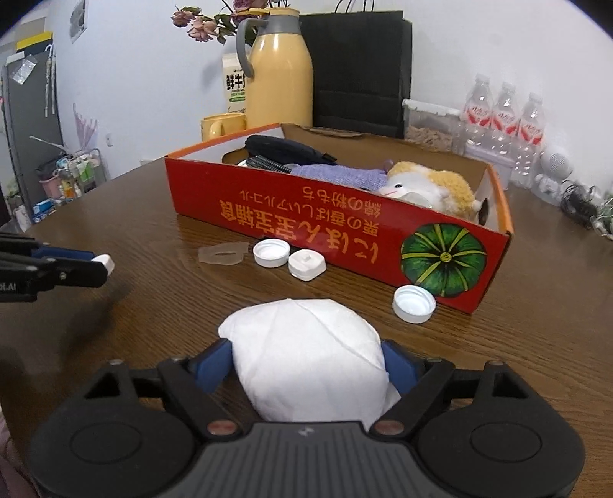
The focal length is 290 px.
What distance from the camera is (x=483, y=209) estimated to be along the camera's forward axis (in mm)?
250

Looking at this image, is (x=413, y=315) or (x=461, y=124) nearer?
(x=413, y=315)

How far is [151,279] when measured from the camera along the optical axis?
21.6 centimetres

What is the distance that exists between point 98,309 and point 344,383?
0.200 m

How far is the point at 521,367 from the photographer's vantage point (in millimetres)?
148

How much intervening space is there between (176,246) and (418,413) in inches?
10.08

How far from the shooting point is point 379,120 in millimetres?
514

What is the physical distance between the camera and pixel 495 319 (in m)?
0.184

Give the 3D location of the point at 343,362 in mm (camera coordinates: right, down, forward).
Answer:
(16, 38, 123)

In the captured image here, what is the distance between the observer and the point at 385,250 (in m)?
0.195

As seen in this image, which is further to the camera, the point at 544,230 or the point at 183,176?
the point at 544,230

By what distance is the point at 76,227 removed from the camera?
30.3cm

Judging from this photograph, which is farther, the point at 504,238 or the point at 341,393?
the point at 504,238

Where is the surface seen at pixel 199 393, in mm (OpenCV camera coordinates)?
(-30, 32, 70)

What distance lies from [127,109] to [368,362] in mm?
1559

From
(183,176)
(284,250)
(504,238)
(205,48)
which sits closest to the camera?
(504,238)

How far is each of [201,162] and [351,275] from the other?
170 mm

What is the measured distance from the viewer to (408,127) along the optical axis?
48.6 centimetres

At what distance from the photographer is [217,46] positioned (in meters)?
0.669

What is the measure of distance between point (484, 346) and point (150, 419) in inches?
7.67

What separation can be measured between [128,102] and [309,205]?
56.38 inches

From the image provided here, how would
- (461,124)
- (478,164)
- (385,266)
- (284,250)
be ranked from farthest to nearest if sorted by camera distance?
(461,124), (478,164), (284,250), (385,266)

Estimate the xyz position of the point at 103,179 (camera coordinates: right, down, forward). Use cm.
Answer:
(-132.7, -63.7, 142.9)
